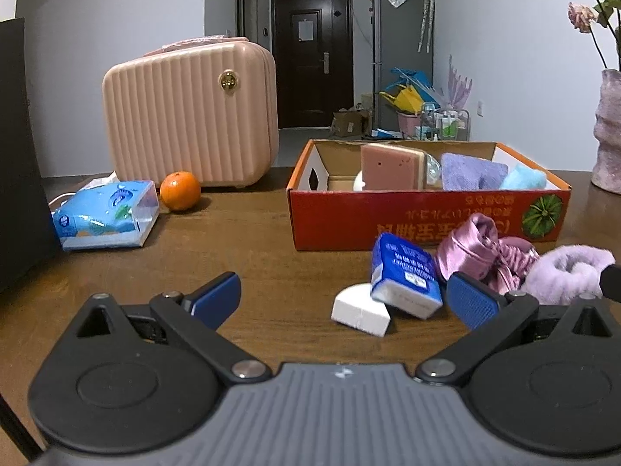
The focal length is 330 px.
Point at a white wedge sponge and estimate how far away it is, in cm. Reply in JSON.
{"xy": [355, 309], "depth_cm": 23.0}
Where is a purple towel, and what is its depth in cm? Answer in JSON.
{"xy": [463, 172], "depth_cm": 38.3}
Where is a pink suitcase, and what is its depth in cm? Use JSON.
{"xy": [196, 105], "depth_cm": 44.3}
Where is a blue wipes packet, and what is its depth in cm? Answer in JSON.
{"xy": [403, 271], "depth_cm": 24.3}
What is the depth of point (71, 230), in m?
0.299
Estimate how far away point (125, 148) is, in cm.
46.3
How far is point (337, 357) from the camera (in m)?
0.212
